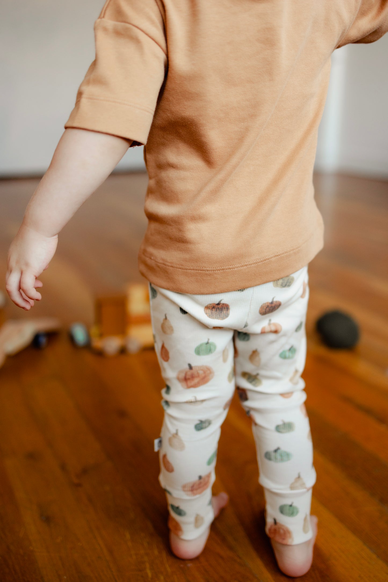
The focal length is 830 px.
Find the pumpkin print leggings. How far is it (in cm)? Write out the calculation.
Position in the image: (207, 390)
Endpoints: (228, 292), (270, 536)
Size in the image = sqrt((270 - 228)^2 + (536 - 292)^2) = 248 px
True size ≈ 33.7 cm
Distance from the camera = focal length * true size / size in the image = 830 * 33.7 / 248 = 112.8 cm
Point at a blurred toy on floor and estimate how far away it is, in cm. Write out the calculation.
Position in the image: (121, 322)
Endpoints: (92, 348), (148, 297)
Size in the image = sqrt((148 - 92)^2 + (348 - 297)^2) = 76 px
True size ≈ 16.0 cm
Distance from the camera = focal length * true size / size in the image = 830 * 16.0 / 76 = 174.7 cm
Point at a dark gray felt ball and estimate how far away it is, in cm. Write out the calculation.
Position in the image: (338, 329)
Endpoints: (319, 319), (358, 340)
Size in the image = sqrt((358 - 319)^2 + (340 - 319)^2) = 44 px
True size ≈ 9.2 cm
Distance from the camera = focal length * true size / size in the image = 830 * 9.2 / 44 = 173.5 cm
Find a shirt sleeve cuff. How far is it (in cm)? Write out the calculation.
Position in the image: (111, 117)
Endpoints: (71, 112), (151, 124)
Size in the image = sqrt((151 - 71)^2 + (124 - 112)^2) = 81 px
True size ≈ 9.1 cm
Distance from the camera = focal length * true size / size in the image = 830 * 9.1 / 81 = 93.2 cm
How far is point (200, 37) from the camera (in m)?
0.96
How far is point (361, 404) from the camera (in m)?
1.50
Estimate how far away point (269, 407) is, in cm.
112.4
